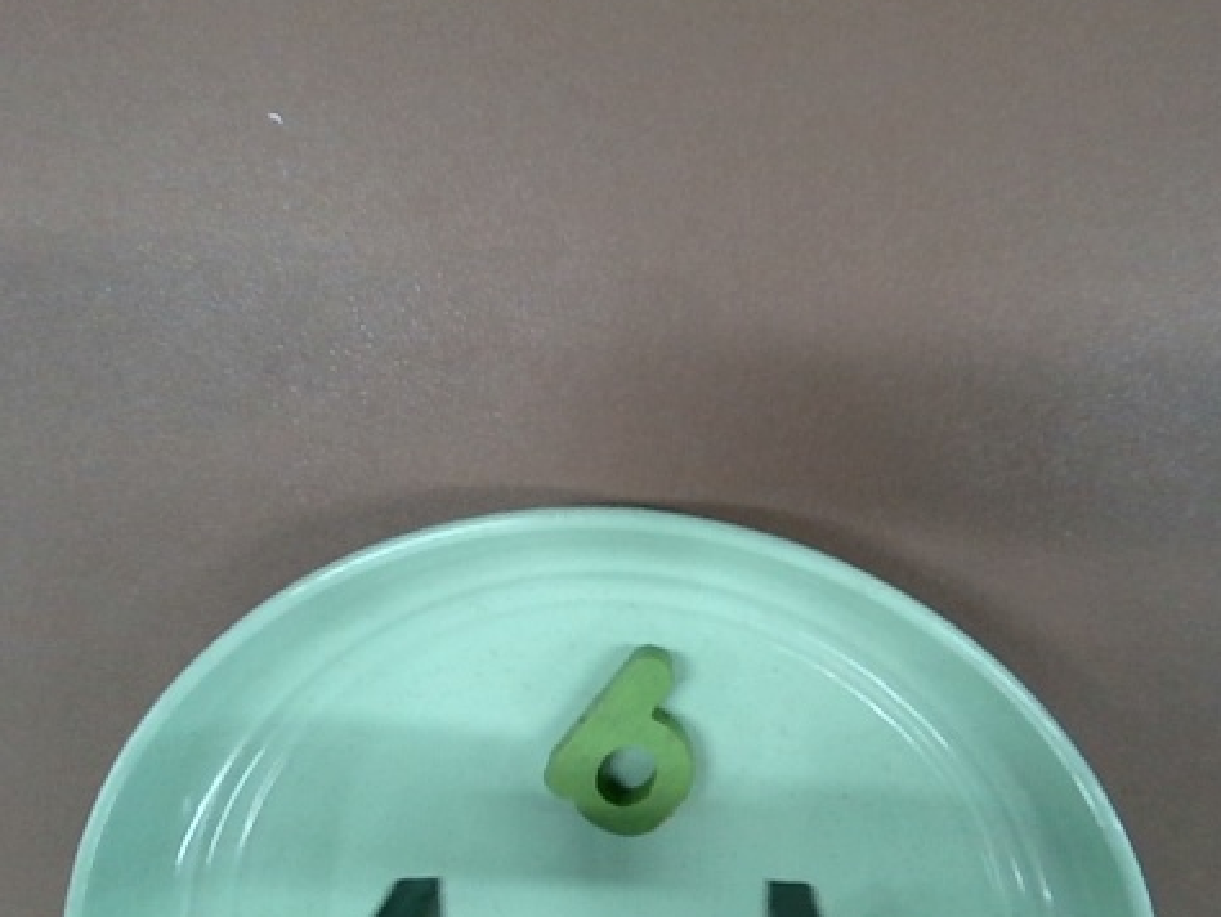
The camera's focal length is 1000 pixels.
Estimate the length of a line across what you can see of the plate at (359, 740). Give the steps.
Real size ≈ 18.1 cm
Edges: (78, 860), (1126, 840)
Size in pixels = √((1126 - 78)² + (860 - 840)²) = 1048 px
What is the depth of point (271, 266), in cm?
18.0
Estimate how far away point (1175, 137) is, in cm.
16.9
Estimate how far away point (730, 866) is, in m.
0.197
